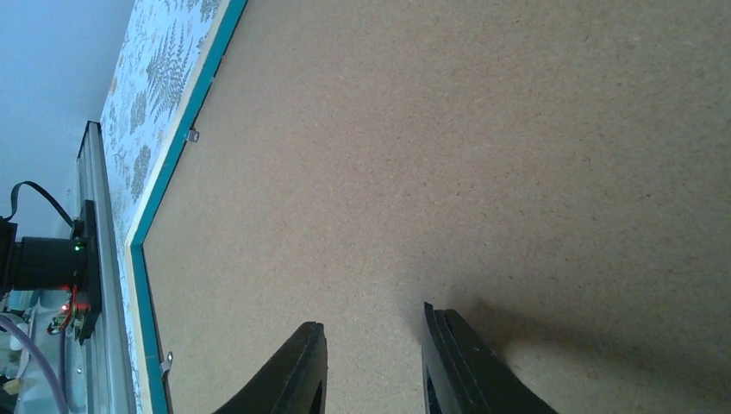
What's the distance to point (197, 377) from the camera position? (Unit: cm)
20.4 cm
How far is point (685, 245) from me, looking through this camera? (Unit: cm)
7.1 cm
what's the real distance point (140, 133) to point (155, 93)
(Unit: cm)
5.2 cm
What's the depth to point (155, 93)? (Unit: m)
0.381 m
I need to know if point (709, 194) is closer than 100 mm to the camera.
yes
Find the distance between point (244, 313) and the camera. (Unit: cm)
17.8 cm
